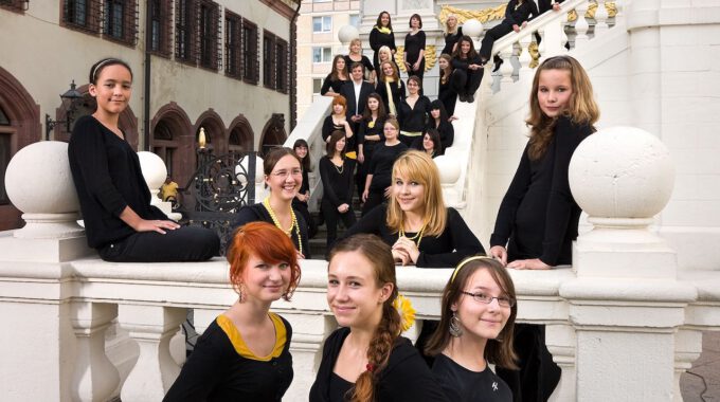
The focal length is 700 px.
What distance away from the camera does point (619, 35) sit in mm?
8891

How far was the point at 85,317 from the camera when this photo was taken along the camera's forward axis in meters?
2.93

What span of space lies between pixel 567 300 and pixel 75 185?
1997 millimetres

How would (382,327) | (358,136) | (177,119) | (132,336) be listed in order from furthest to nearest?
(177,119) > (358,136) > (132,336) > (382,327)

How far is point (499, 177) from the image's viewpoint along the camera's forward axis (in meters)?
10.5

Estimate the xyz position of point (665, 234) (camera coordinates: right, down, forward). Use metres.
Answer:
(3.27, 0.36, 7.51)

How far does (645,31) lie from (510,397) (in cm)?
710

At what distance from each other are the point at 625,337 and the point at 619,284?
0.66ft

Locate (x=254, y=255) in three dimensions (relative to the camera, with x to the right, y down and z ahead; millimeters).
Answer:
(-342, 177, 2275)

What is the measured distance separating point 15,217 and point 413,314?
15.7m

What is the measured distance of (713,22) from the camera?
7652 millimetres

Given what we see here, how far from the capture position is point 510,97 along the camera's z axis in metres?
10.2

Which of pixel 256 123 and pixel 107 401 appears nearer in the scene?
pixel 107 401

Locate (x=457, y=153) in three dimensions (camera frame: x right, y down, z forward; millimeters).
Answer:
(1183, -569, 8469)

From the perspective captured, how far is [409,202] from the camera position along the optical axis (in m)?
3.05

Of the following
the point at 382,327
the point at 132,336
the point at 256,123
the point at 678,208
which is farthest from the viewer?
the point at 256,123

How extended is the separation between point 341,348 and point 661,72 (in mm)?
7097

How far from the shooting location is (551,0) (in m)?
11.0

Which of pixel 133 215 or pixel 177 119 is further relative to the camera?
pixel 177 119

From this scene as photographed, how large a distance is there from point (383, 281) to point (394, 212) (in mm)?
1035

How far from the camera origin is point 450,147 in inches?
344

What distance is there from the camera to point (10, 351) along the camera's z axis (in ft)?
9.52
